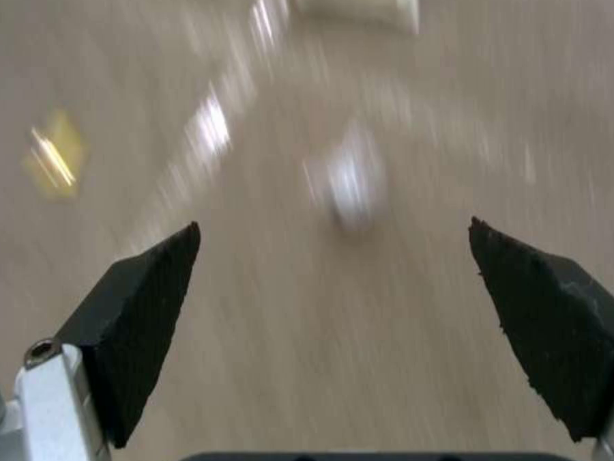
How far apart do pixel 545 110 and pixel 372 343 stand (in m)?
0.348

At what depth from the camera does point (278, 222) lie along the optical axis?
0.456 meters

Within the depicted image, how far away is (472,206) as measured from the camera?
427 mm

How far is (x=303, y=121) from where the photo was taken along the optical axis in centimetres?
51.0

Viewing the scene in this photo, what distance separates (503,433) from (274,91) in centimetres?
45.7

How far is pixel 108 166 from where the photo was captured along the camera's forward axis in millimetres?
530

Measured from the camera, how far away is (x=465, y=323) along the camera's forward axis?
0.379 m

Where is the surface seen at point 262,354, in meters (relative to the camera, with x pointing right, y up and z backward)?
(-0.053, -0.112, -0.397)

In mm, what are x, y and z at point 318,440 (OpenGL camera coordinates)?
(12, -171, -357)

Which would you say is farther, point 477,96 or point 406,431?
point 477,96

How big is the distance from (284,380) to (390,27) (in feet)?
1.473

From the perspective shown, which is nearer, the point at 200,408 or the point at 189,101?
the point at 200,408

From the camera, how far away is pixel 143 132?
546 millimetres

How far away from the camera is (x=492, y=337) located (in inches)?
14.56

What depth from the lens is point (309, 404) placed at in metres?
0.371

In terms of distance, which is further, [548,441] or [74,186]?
[74,186]

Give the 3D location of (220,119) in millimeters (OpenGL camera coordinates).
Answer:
(-137, 132, -534)

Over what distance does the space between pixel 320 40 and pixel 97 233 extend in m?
0.415

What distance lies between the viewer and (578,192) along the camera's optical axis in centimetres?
41.4

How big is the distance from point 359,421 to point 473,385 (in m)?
0.126

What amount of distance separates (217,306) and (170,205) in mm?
147
